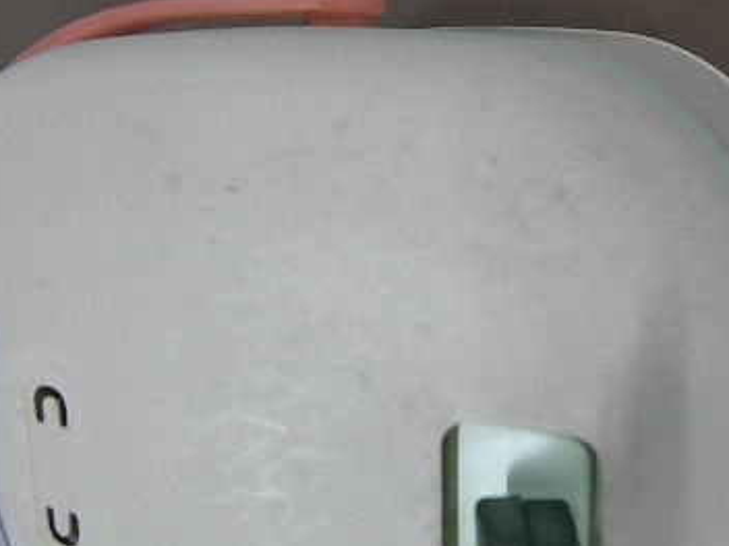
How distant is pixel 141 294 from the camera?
174mm

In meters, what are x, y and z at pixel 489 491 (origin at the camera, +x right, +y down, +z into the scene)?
(0.020, 0.035, 0.155)

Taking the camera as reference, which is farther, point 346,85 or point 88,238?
point 88,238

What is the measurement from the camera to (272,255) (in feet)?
0.53

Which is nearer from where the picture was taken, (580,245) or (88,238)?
(580,245)

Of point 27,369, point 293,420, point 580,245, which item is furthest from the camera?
point 27,369

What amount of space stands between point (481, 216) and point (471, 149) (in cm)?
1.0

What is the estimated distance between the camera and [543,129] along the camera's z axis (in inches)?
5.63

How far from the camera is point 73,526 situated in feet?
0.64

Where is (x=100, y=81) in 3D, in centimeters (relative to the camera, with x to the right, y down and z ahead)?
(-4.7, -3.4, 17.5)

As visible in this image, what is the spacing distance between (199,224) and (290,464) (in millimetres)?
44

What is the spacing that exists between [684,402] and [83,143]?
11.1cm

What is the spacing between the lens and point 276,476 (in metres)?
0.17

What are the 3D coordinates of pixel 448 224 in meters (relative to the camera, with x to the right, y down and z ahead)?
(0.013, -0.008, 0.147)

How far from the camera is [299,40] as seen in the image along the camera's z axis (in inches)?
6.60

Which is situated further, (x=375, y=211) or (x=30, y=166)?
(x=30, y=166)

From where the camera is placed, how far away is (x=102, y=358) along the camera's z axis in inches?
7.12

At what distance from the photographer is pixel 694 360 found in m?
0.14

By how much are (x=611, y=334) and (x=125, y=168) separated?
0.09 meters

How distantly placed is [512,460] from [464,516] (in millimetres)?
13

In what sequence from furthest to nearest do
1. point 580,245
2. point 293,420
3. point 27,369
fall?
point 27,369 → point 293,420 → point 580,245

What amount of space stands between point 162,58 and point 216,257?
3.8cm

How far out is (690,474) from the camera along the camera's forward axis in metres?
0.14
